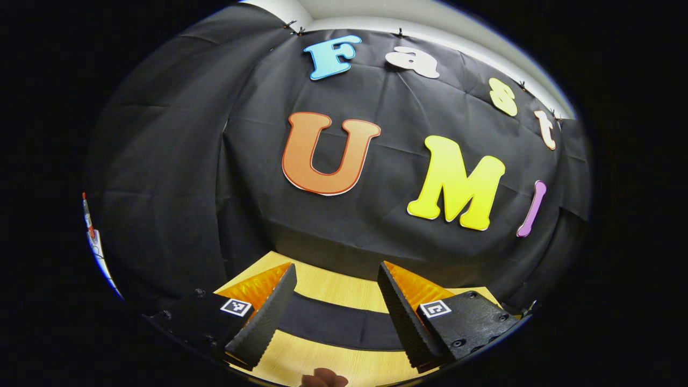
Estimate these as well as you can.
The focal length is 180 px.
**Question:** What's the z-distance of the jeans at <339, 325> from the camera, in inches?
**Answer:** 12.8 inches

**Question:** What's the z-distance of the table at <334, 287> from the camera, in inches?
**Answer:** 20.1 inches

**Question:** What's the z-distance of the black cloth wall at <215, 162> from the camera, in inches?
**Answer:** 20.6 inches

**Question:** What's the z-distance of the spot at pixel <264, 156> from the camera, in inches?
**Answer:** 21.1 inches

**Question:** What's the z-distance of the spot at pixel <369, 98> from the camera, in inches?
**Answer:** 19.6 inches

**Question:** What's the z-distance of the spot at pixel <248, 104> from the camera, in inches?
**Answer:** 20.2 inches

